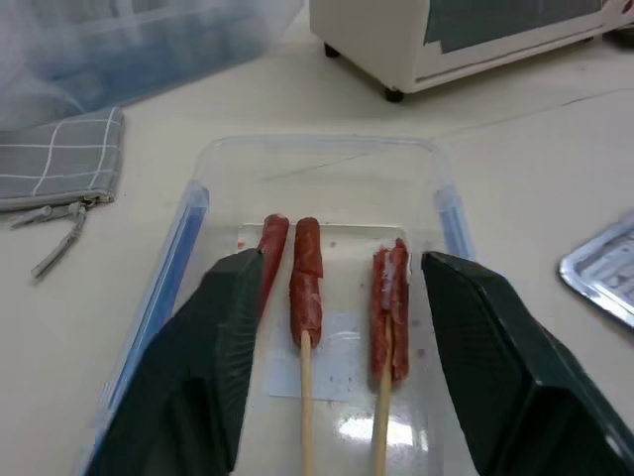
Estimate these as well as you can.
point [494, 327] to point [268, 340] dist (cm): 14.8
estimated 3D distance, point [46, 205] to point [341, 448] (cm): 27.6
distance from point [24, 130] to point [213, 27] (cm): 21.2
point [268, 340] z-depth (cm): 19.8
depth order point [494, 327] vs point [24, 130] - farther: point [24, 130]
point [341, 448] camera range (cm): 16.4
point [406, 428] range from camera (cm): 16.9
